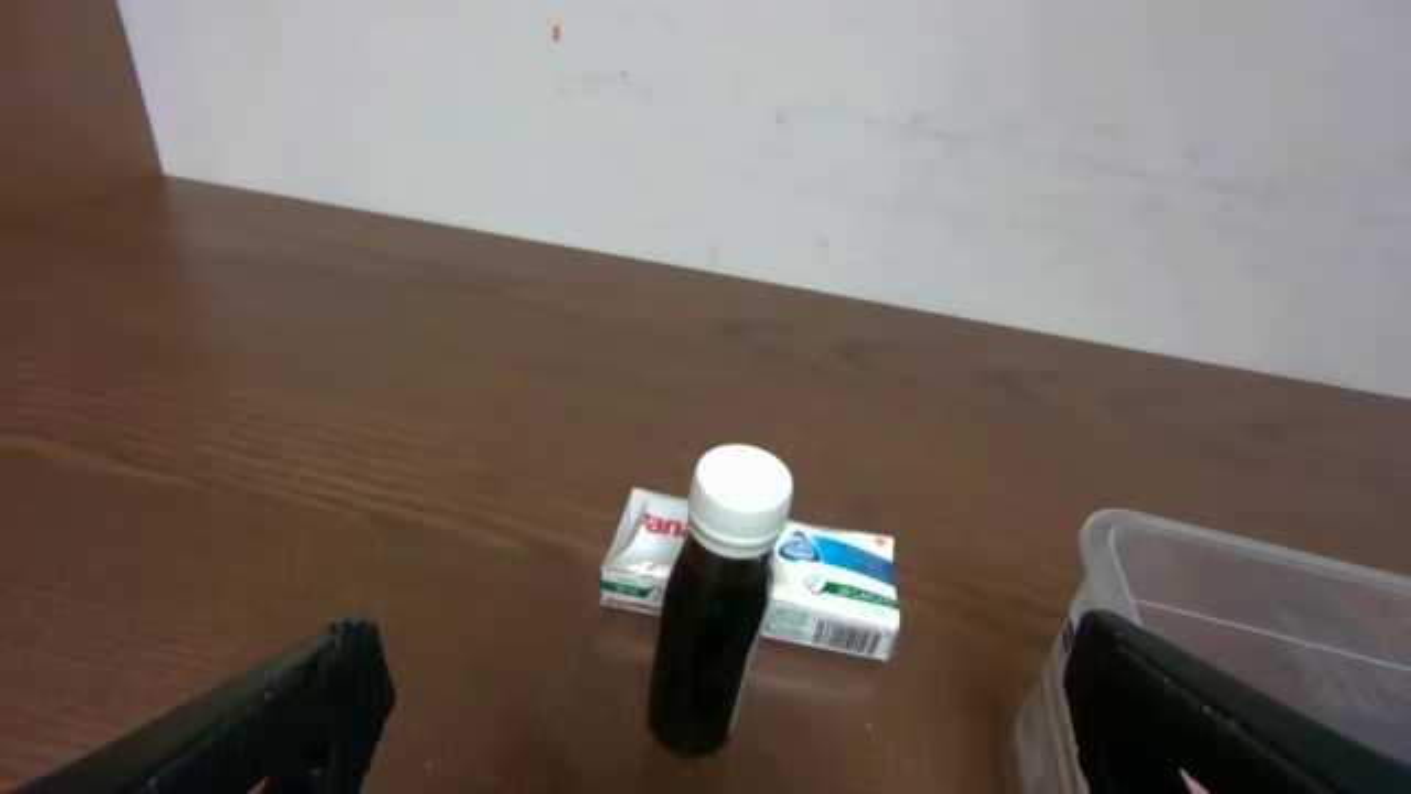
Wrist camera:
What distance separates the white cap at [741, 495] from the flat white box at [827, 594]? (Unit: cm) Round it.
Roughly 10cm.

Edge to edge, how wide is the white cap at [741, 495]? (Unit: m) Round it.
Roughly 0.03m.

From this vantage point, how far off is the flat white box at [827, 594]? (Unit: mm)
Roughly 284mm.

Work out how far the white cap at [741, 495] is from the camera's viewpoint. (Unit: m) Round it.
Roughly 0.21m.

